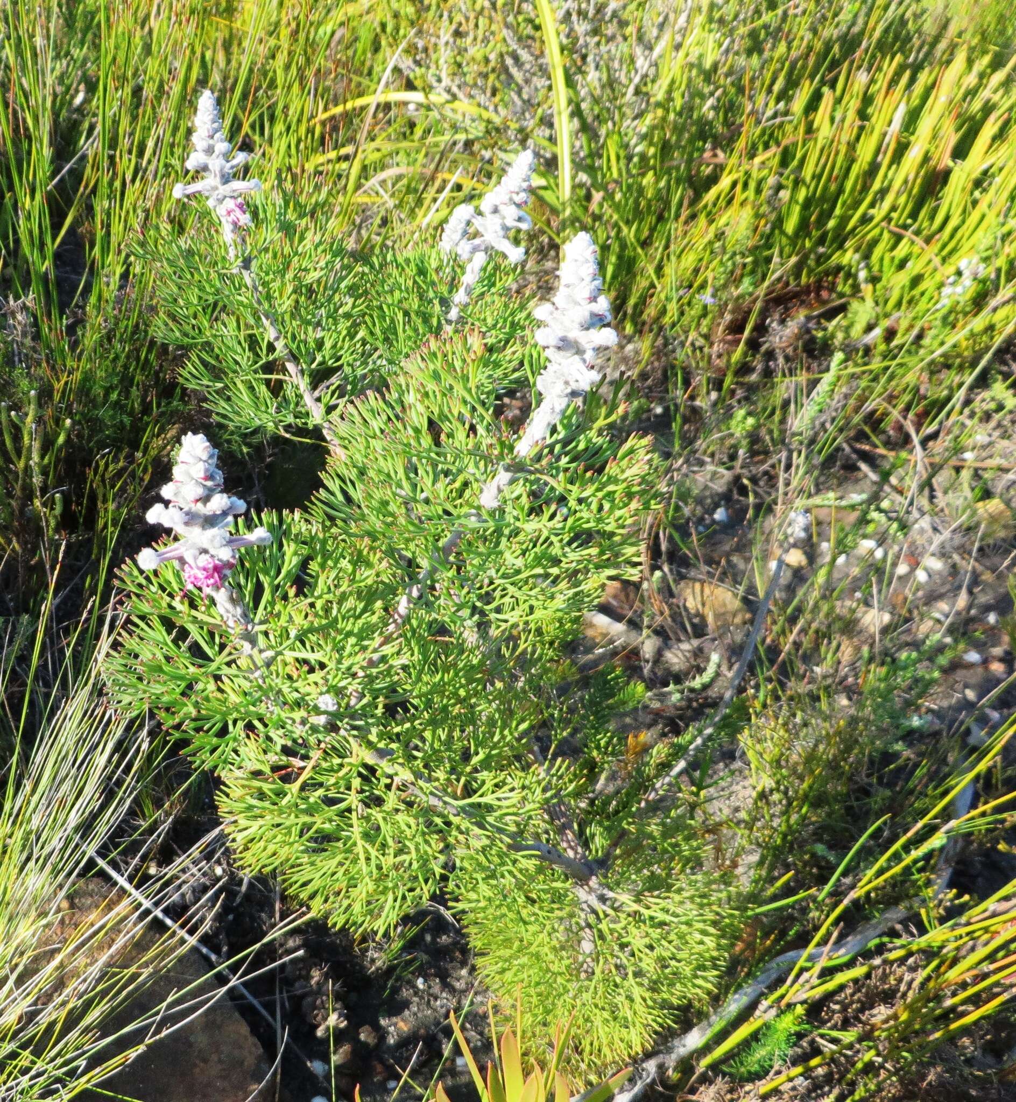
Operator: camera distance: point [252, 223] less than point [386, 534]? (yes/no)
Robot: No
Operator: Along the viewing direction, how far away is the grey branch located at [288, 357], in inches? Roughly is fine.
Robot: 24 inches
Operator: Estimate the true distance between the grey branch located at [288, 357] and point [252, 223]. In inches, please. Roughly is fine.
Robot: 3 inches
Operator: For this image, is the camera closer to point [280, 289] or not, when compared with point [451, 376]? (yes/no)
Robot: No
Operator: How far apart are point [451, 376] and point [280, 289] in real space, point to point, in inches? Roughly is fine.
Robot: 7 inches
